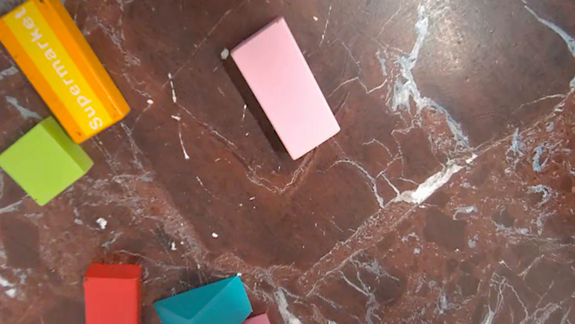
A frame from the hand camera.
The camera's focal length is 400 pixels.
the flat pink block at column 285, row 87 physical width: 1 in.
